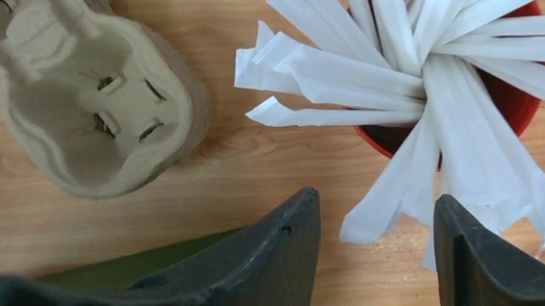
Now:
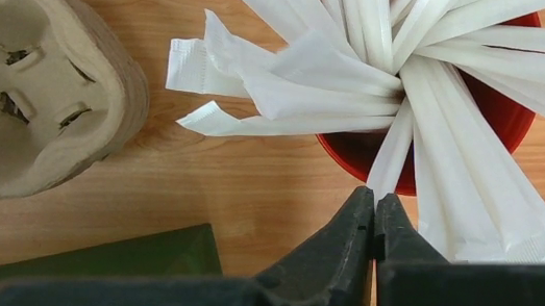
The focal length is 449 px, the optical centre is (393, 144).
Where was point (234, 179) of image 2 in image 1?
[285, 181]
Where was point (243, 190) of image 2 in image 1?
[293, 191]
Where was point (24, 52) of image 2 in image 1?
[110, 78]
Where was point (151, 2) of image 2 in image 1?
[209, 30]
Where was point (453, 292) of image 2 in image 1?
on the gripper
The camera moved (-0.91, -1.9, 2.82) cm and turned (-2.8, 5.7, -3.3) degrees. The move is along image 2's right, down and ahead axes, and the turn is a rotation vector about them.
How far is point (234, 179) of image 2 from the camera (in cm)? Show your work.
In image 1: (285, 181)
Lens distortion: small
Without the rotation = (285, 181) rotated by (2.8, -5.7, 3.3) degrees = (235, 152)
Parallax in y = 152 - 179 = -27 px
Pixels from centre = 152 - 144 = 8 px
Depth = (focal length * move down - pixels from centre * move ahead) / parallax = (449 * (-1.9) - 8 * 2.82) / (-27) = (-853.1 - 22.56) / (-27) = -875.66 / (-27) = 32.4 cm
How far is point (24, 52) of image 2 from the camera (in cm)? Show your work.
In image 1: (110, 78)
Lens distortion: too large to triangulate
Depth by eye ~ 26.2 cm
